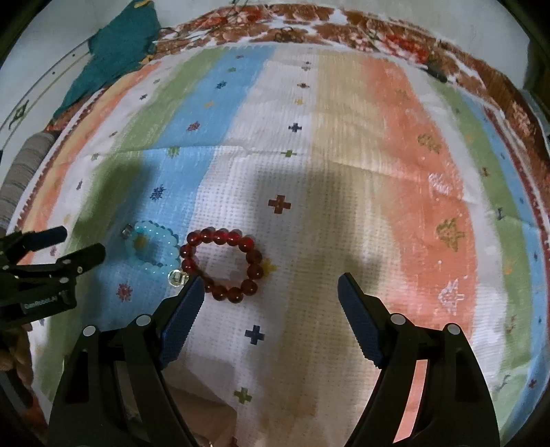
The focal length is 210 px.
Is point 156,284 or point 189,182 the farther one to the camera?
point 189,182

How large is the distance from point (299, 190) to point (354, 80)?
271 mm

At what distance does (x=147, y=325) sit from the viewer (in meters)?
0.066

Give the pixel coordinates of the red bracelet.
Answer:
[221,264]

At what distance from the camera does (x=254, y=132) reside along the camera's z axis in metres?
0.238

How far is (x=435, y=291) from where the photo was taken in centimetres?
15.0

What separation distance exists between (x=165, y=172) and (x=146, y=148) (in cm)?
7.4

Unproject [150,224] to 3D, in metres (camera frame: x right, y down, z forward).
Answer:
(-0.132, -0.001, 0.198)

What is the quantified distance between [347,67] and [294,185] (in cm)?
32.4

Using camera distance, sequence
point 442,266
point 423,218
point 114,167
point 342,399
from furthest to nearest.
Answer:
1. point 114,167
2. point 423,218
3. point 442,266
4. point 342,399

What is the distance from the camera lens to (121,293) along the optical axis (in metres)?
0.168

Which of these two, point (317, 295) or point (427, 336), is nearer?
point (427, 336)

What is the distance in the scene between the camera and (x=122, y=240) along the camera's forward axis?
19.2 cm

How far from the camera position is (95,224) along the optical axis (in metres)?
0.201

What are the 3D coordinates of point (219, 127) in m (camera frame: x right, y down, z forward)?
(-0.072, -0.128, 0.250)

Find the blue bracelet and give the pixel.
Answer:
(154, 250)

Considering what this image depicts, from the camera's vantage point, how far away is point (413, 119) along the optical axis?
0.805 feet

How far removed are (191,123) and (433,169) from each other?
33.1 cm

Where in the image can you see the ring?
(127, 231)

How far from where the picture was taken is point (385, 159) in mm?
209
